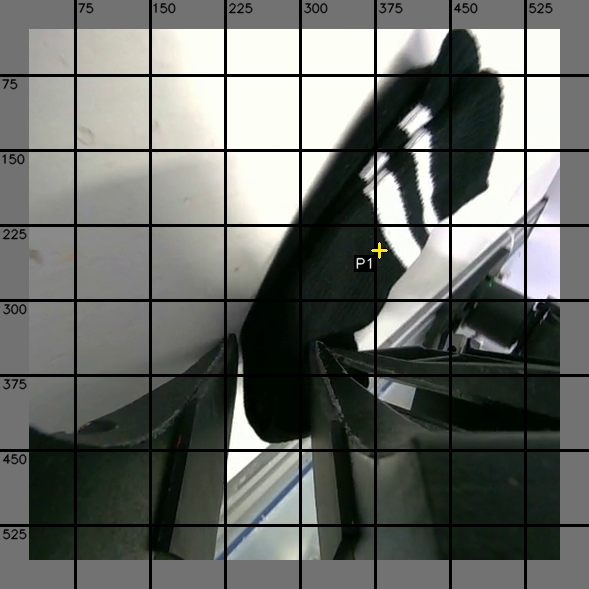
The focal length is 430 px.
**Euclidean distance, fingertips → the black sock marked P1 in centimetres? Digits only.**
6.0

